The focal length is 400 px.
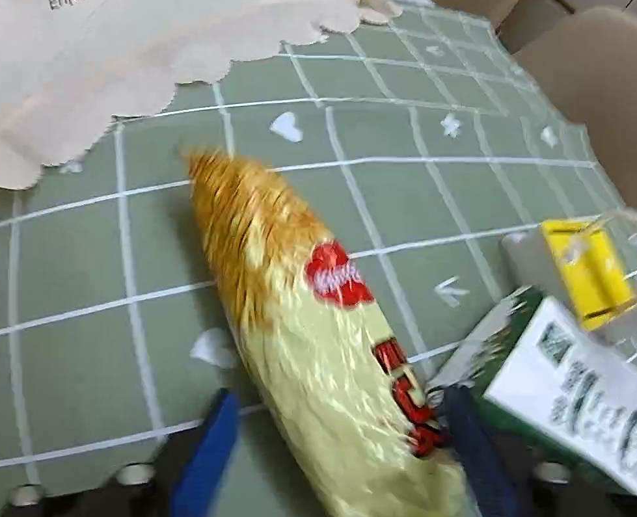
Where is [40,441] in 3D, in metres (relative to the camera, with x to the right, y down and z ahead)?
(-0.093, 0.057, 0.098)

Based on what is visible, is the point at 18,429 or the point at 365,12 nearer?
the point at 18,429

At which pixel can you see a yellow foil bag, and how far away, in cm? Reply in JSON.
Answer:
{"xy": [319, 352], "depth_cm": 10.7}

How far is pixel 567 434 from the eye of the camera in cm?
10.3

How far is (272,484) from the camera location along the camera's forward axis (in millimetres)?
112

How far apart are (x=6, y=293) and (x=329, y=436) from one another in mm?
129

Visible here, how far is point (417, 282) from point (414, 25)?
251mm

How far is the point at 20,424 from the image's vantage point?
0.098 meters

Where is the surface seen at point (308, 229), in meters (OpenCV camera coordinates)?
(-0.003, -0.009, 0.123)

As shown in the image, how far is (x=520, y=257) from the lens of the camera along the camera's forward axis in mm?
177

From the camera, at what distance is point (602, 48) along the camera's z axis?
541 mm

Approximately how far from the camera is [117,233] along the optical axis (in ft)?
0.462

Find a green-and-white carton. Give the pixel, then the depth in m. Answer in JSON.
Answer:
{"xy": [599, 406], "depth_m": 0.109}

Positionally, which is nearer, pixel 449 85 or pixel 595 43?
pixel 449 85

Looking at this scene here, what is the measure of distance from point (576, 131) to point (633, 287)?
0.154m

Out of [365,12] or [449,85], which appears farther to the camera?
[365,12]

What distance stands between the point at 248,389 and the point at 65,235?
0.094 m

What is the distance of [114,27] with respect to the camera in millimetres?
153

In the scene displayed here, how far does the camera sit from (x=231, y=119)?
0.182 m
